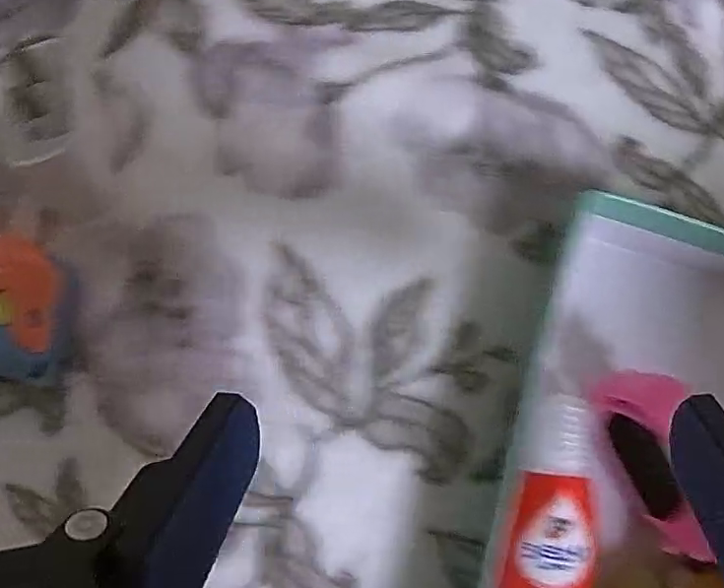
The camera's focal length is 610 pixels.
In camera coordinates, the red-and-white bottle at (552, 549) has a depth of 15.3 centimeters.
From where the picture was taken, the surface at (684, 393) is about 14.6 centimeters away.
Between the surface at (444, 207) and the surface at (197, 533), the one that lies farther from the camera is the surface at (444, 207).
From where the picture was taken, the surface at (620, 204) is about 16.8 centimeters away.
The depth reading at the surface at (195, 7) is 20.4 centimeters.
